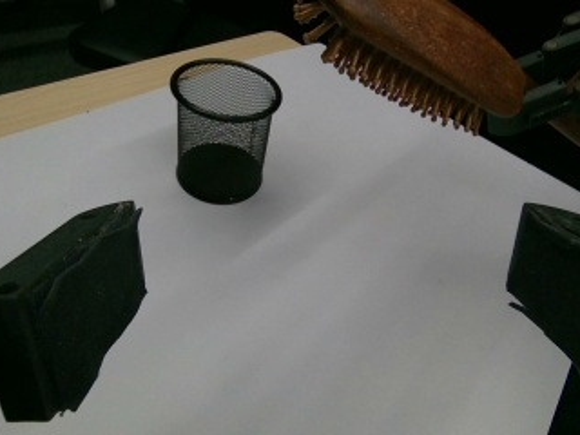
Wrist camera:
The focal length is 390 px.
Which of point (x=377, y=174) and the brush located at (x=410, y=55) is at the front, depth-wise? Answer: brush located at (x=410, y=55)
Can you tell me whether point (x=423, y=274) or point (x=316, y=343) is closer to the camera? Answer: point (x=316, y=343)
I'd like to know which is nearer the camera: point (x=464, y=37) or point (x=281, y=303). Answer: point (x=464, y=37)
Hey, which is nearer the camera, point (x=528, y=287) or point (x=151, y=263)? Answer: point (x=528, y=287)
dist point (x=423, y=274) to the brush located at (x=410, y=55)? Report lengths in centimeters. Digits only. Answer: 23.2
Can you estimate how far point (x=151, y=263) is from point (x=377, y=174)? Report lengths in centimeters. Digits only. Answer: 25.9
